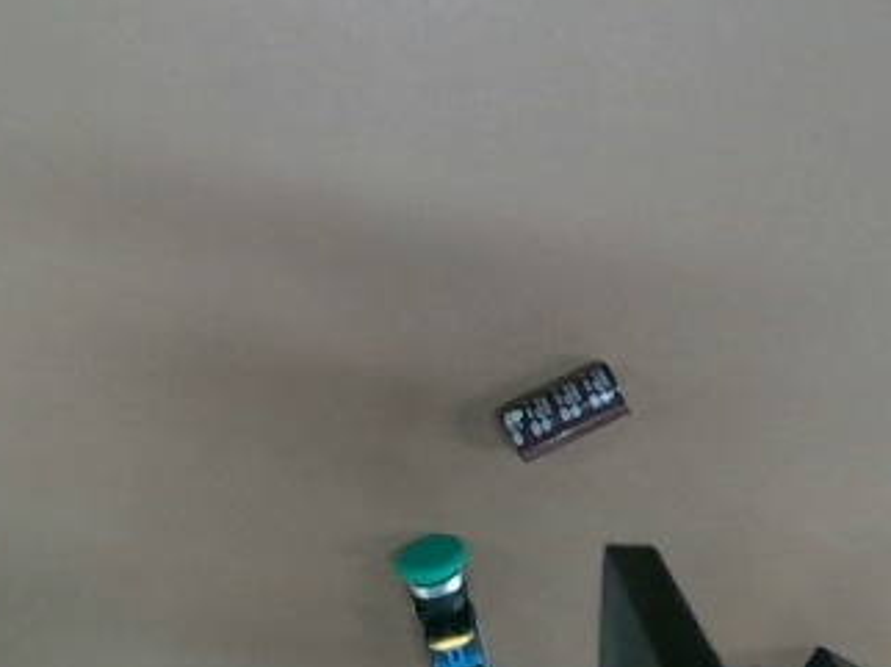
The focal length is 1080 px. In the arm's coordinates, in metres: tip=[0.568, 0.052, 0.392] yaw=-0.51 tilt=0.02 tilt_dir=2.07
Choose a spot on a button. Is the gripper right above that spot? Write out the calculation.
Button: pixel (438, 607)
Where the gripper would land: (355, 217)
Error right in the image ≈ 0.039 m
Error up in the image ≈ -0.199 m
Image right, in the arm's axes = (cos(yaw), sin(yaw)) = (cos(-0.51), sin(-0.51)) = (0.873, -0.488)
Image up, in the arm's axes = (-sin(yaw), cos(yaw)) = (0.488, 0.873)
Move = error right * image right + error up * image up = 0.039 * (0.873, -0.488) + (-0.199) * (0.488, 0.873) = (-0.063, -0.193) m
Goal = tip + move = (0.568, 0.052) + (-0.063, -0.193) = (0.505, -0.141) m
Length of the move = sqrt((-0.063)^2 + (-0.193)^2) = 0.203 m
Lined up (within 0.02 m)? 0.203 >= 0.02, so no
